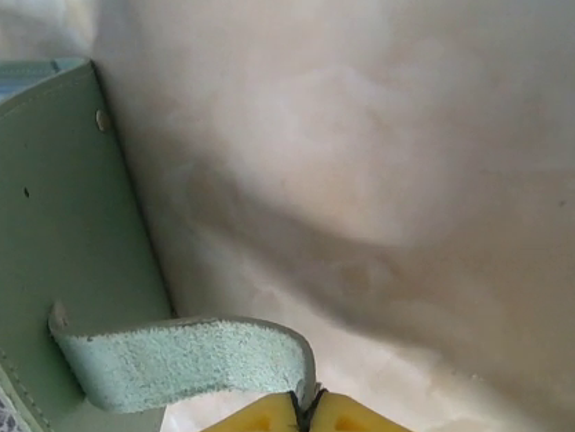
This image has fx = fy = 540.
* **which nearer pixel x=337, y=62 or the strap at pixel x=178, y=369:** pixel x=337, y=62
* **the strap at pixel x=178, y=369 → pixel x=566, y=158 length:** 3.3 inches
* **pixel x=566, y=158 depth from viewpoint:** 2.5 inches
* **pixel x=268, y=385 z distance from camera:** 4.3 inches
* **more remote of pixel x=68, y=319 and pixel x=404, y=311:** pixel x=68, y=319
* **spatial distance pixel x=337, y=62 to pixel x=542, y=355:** 2.1 inches
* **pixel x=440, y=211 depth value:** 3.2 inches
